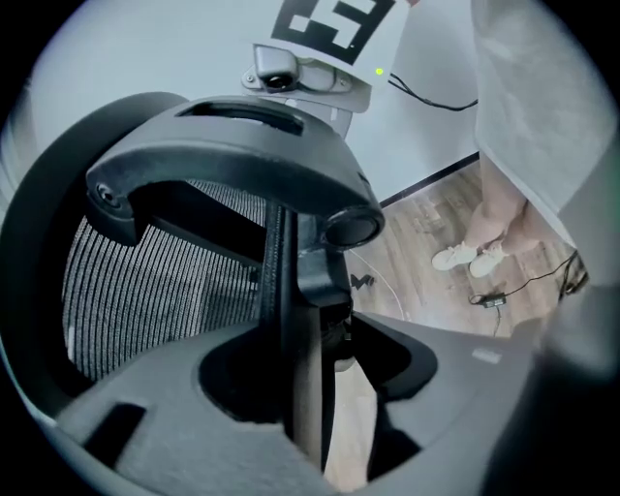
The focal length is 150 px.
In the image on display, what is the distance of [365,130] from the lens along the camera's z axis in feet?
1.983

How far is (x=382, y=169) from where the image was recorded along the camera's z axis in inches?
30.47

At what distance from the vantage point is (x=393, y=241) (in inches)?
35.49

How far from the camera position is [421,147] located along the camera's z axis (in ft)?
2.105

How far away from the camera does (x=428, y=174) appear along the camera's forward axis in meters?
0.775

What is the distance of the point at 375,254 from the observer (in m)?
0.962

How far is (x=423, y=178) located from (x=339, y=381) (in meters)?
1.507

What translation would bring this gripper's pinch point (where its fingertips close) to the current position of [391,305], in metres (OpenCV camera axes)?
(0.475, 0.306, 0.674)

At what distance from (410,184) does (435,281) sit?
64.7cm

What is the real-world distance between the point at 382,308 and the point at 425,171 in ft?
3.068

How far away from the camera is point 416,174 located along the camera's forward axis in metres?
0.786

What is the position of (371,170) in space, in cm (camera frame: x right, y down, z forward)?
(35.6, -45.7, 78.1)

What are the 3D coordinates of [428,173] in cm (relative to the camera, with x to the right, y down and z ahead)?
(78.3, -48.7, 76.8)

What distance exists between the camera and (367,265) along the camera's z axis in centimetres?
97.5

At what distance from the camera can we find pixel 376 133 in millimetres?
612

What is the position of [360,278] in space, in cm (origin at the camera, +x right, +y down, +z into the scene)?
(34.2, 22.5, 97.9)

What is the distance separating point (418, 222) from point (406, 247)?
7.40 inches

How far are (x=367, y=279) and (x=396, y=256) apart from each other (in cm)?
24.5

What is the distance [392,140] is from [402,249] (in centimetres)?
64.8
